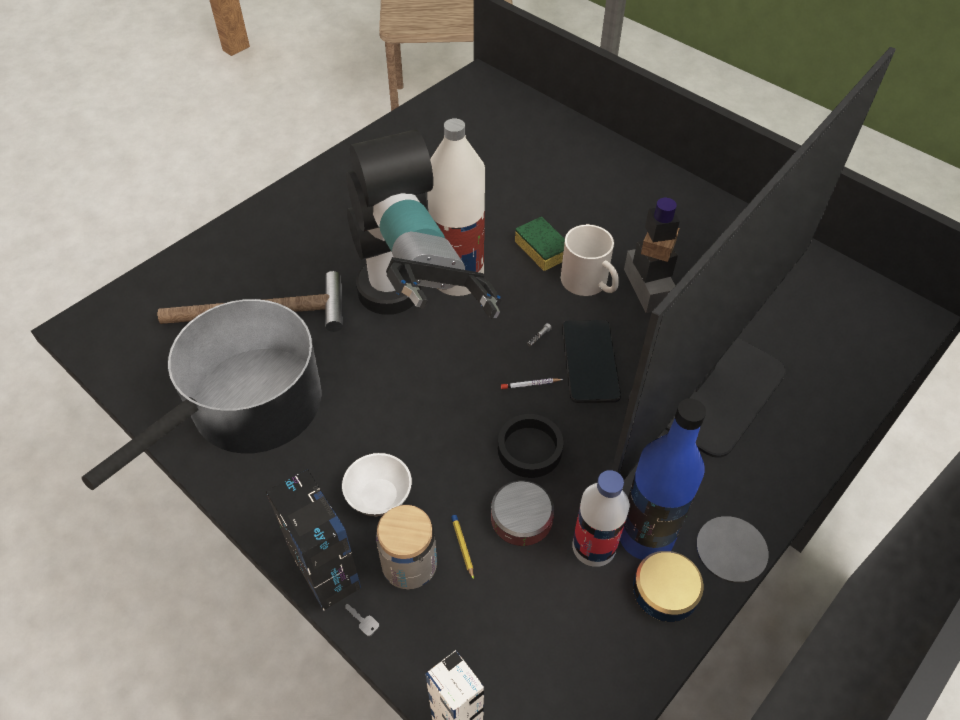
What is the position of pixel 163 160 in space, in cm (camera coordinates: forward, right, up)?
(298.9, -113.1, 71.3)

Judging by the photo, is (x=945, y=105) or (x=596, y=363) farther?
(x=945, y=105)

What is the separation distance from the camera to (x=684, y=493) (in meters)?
0.970

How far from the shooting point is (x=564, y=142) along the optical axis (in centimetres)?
165.3

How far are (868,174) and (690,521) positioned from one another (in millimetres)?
2286

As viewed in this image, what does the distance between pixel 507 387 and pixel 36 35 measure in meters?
3.210

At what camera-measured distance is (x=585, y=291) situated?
1.395 meters

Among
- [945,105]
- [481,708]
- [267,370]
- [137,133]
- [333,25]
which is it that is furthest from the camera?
[333,25]

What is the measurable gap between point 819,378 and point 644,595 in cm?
48.7

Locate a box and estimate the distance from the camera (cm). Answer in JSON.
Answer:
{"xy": [315, 538], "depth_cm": 94.6}

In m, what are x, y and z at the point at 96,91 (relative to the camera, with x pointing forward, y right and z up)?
(3.239, -1.486, 1.040)

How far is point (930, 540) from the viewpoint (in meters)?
1.052

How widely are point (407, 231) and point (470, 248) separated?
31.9 cm

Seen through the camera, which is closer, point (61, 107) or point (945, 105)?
point (945, 105)

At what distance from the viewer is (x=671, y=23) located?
344.4cm

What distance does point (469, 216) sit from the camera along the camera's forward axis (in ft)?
4.162

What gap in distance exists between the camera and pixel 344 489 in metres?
1.137

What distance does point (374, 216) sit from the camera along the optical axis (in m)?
1.089
